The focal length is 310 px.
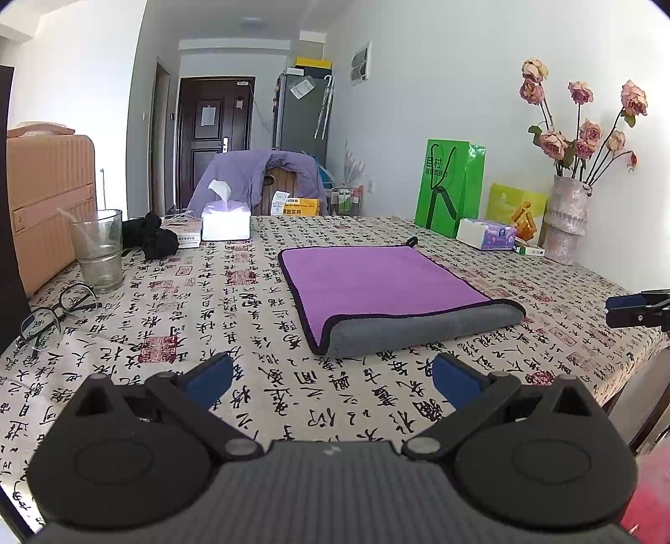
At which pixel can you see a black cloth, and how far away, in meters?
[153,236], 0.492 meters

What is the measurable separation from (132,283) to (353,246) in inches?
17.16

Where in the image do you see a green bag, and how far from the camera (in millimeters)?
(450,188), 809 millimeters

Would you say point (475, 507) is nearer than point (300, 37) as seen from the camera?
Yes

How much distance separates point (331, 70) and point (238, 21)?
5.340 ft

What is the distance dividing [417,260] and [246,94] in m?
4.848

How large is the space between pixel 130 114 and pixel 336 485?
3181 mm

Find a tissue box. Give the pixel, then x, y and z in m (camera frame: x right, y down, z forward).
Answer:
(226, 221), at (-0.218, -0.117, 0.609)

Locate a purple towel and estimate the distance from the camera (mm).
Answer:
(377,284), 467 mm

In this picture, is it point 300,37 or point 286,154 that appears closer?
point 286,154

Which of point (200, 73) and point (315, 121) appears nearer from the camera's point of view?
point (315, 121)

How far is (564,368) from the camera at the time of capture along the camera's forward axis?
0.941 ft

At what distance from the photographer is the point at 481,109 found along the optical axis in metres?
1.073

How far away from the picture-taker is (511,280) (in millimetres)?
552

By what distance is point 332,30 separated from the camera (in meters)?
2.867

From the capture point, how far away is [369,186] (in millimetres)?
2253

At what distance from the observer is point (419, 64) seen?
4.738ft

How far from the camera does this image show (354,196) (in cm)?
240.8

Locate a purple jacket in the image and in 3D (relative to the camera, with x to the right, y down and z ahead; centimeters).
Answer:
(260, 175), at (-29.0, -41.0, 117.6)

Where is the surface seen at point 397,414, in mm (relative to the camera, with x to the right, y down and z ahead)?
(51, 110, 232)

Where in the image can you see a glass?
[99,250]

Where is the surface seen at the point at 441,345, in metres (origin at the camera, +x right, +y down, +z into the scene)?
(0.121, 0.075, 0.329)

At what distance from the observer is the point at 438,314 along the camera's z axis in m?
0.367
